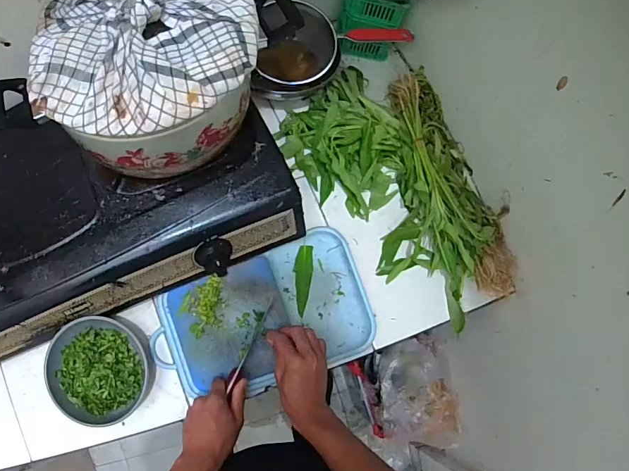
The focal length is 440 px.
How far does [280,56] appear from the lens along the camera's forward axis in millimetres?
760

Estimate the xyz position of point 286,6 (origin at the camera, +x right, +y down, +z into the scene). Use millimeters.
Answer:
(-13, -270, 462)

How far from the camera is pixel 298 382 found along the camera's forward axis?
548 millimetres

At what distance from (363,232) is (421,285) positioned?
0.423 ft

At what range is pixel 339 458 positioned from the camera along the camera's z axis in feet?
1.504

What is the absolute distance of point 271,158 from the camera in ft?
1.972

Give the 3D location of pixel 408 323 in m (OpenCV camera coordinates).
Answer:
(0.157, 0.135, 0.687)

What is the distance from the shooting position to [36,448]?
21.54 inches

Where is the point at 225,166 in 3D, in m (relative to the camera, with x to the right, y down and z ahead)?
(-0.116, -0.095, 0.578)

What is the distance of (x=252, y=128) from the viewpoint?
23.69 inches

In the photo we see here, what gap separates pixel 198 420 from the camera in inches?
20.23

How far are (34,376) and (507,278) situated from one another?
0.821 m

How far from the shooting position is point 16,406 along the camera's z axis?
0.556m

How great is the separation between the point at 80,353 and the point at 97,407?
0.289 feet

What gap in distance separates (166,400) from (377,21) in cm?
73.6

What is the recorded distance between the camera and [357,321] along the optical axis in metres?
0.673
